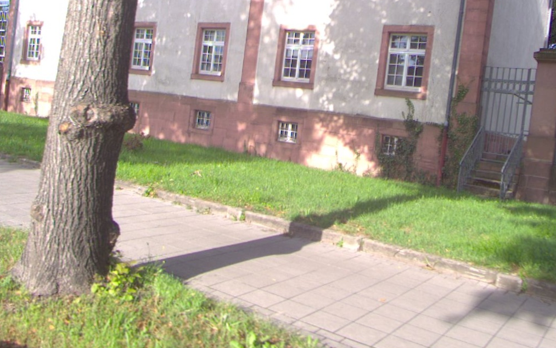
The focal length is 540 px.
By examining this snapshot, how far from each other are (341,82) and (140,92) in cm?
896

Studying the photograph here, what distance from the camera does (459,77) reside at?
14380 millimetres

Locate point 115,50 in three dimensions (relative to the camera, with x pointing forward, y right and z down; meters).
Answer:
(3.65, -1.08, -0.80)

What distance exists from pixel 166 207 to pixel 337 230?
2.53m

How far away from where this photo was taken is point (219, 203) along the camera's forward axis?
25.3 feet

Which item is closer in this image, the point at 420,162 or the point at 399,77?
the point at 420,162

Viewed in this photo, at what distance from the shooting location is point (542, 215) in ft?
30.4

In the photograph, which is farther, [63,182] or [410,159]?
[410,159]

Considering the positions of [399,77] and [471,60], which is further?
[399,77]

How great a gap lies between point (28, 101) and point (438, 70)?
20.0 m

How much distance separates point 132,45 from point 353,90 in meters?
12.9

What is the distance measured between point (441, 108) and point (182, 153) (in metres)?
7.09

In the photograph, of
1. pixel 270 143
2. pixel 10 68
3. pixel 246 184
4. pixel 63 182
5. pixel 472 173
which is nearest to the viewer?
pixel 63 182

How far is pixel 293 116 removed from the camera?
17458 millimetres

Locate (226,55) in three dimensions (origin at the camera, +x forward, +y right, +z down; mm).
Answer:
(19123, -1810, -4059)

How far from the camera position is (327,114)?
1671cm

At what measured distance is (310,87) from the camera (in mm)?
17086

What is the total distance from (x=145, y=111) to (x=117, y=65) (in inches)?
718

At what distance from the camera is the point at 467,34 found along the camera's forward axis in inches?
560

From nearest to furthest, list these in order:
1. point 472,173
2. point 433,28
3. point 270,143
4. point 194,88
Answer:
1. point 472,173
2. point 433,28
3. point 270,143
4. point 194,88

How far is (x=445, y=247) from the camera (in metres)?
6.18

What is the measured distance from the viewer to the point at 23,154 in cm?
1075

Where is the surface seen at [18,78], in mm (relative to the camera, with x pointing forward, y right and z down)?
(26618, -12442, -4449)
